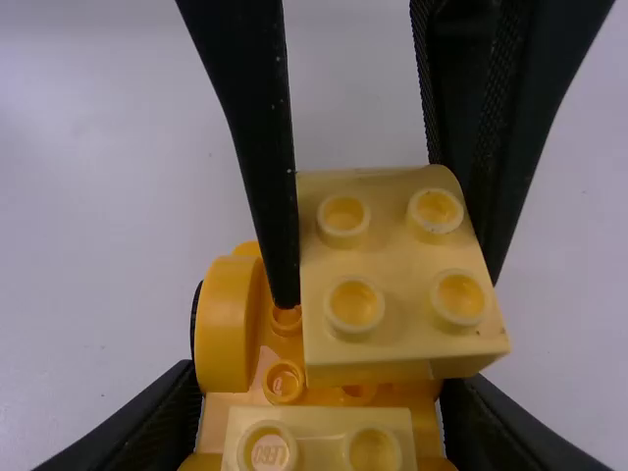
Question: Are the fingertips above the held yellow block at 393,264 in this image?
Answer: no

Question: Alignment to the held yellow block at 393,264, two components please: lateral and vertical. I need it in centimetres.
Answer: 1.3 cm right, then 4.1 cm up

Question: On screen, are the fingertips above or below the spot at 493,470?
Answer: above

